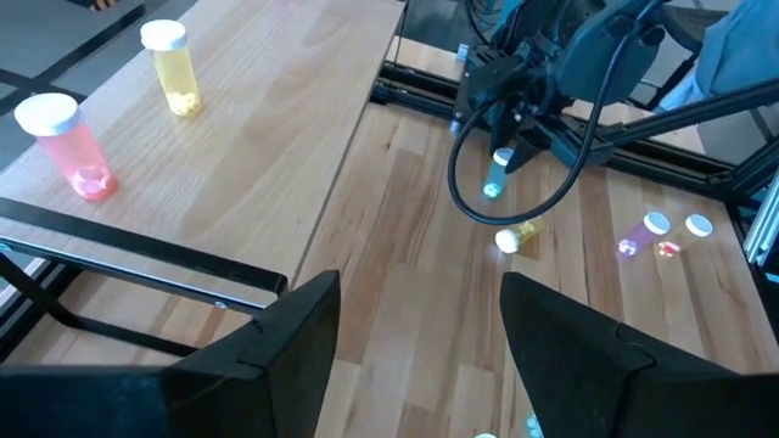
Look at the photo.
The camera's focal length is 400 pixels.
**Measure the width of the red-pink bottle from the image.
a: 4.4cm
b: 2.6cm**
b

